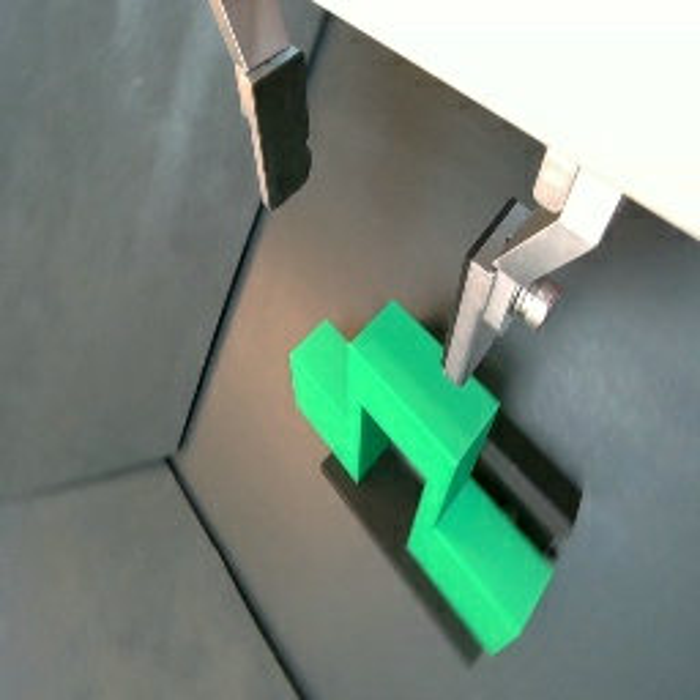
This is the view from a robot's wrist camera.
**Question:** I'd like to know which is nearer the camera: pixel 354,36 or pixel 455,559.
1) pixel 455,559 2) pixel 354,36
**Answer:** 1

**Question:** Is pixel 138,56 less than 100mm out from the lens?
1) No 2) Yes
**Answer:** 1

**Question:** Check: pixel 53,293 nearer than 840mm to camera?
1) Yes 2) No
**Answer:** 1

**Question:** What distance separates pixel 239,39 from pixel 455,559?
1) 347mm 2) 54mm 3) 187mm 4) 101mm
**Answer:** 3

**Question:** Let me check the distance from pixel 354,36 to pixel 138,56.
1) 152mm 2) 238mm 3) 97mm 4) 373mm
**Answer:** 1

